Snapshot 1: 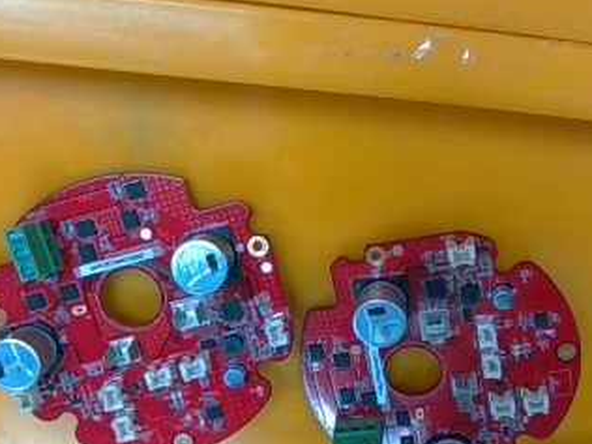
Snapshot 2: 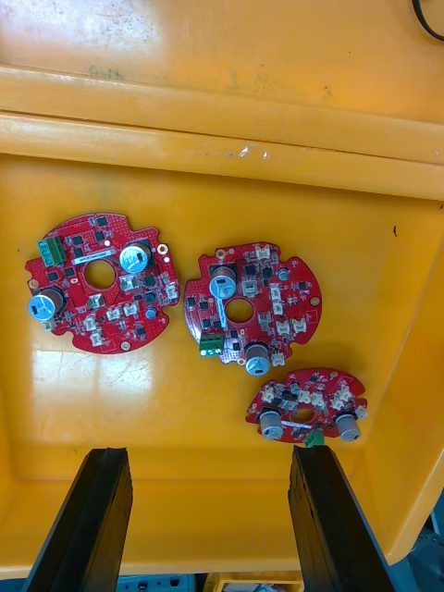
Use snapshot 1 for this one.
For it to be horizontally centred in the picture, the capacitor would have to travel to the right.
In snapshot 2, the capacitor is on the left.
